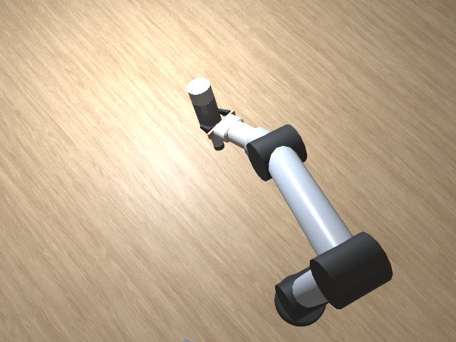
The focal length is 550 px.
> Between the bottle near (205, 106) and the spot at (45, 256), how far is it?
Around 2.0 ft
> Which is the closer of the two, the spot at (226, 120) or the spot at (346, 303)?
The spot at (346, 303)
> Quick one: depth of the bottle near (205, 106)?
Around 4.6 ft
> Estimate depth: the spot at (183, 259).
Around 5.0 ft
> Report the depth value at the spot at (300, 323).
Around 4.6 ft
